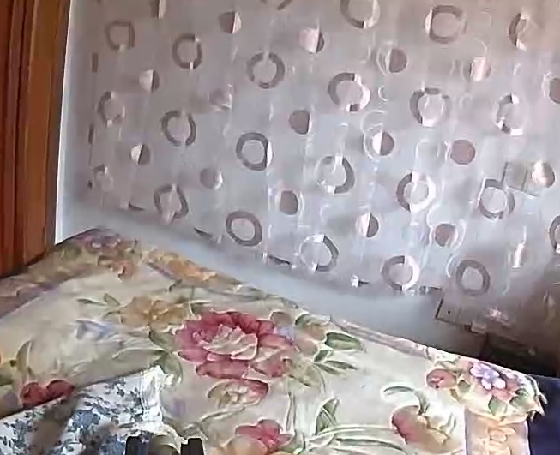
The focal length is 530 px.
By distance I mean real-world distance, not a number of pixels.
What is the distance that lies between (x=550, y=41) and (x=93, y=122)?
1.914 metres

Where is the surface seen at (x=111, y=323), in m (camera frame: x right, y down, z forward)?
(-0.383, 0.217, 1.151)

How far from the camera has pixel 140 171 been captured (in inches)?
87.55

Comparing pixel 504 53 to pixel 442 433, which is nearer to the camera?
pixel 442 433

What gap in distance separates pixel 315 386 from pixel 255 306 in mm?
334

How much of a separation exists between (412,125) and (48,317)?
1446 millimetres

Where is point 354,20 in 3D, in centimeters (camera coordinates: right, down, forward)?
(30.6, -77.6, 187.3)

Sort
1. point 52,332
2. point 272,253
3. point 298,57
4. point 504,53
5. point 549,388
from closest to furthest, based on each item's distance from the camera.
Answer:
point 52,332
point 549,388
point 504,53
point 298,57
point 272,253

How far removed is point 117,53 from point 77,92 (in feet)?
0.887

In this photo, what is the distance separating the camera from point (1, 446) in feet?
2.162

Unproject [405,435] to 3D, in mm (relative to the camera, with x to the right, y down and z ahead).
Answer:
(270, 407, 1000)

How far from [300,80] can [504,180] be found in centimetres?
84.4

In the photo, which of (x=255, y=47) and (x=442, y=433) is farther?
(x=255, y=47)

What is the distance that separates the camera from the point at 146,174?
2223 mm

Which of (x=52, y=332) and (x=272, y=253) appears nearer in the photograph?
(x=52, y=332)

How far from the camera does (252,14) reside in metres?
1.949

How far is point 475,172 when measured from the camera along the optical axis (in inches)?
74.86

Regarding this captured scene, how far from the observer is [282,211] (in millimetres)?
2125

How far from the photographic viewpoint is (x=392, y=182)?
6.551 feet

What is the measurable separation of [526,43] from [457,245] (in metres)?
0.829

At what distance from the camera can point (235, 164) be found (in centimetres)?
212.0

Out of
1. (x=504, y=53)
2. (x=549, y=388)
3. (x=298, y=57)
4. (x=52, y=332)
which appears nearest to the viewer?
(x=52, y=332)

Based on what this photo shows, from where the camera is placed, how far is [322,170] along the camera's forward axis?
2048mm
